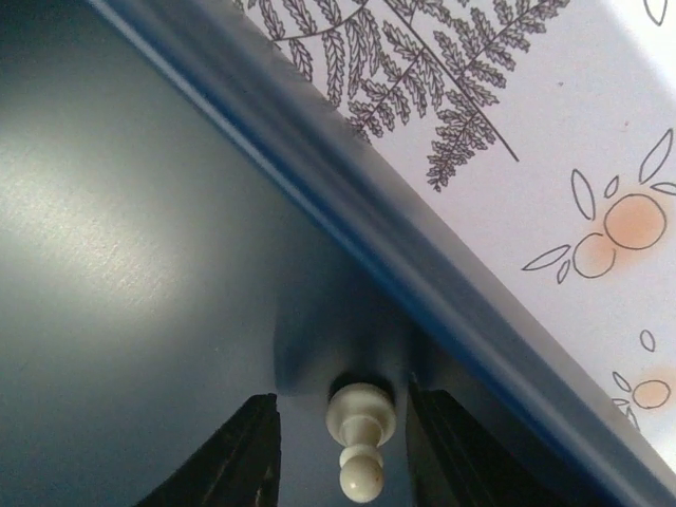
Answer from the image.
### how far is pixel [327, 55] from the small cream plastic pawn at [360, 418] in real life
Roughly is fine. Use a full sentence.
A string stretched from the small cream plastic pawn at [360, 418] to pixel [327, 55] would measure 73 mm.

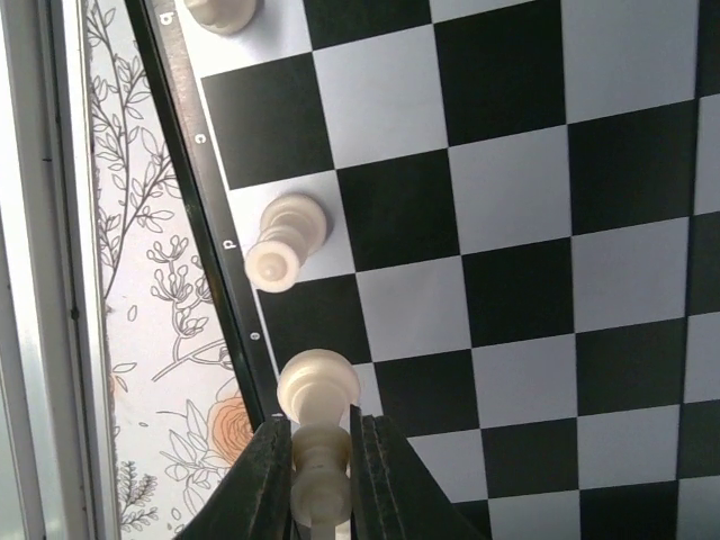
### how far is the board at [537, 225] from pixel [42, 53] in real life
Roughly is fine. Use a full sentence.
A string stretched from pixel [42, 53] to the board at [537, 225] would measure 162 mm.

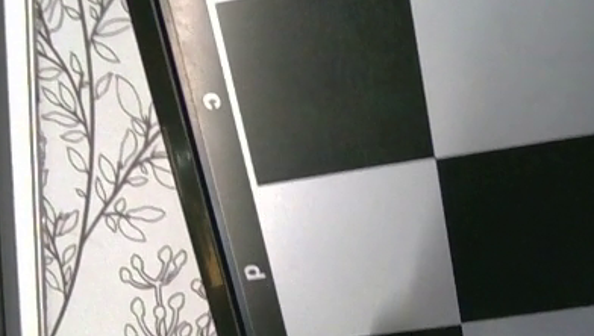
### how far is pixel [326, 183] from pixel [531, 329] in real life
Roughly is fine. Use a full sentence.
A string stretched from pixel [531, 329] to pixel [326, 183] would measure 46 mm.

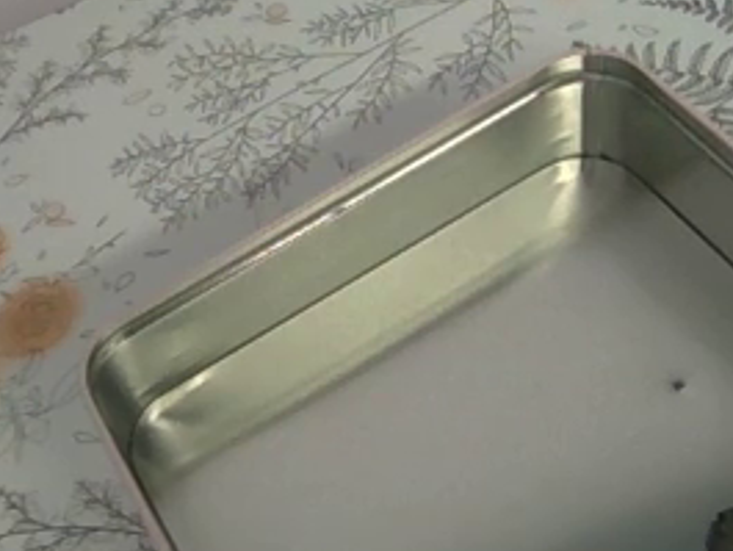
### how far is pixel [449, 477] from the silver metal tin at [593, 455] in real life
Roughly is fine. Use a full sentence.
A string stretched from the silver metal tin at [593, 455] to pixel [449, 477] would measure 39 mm.

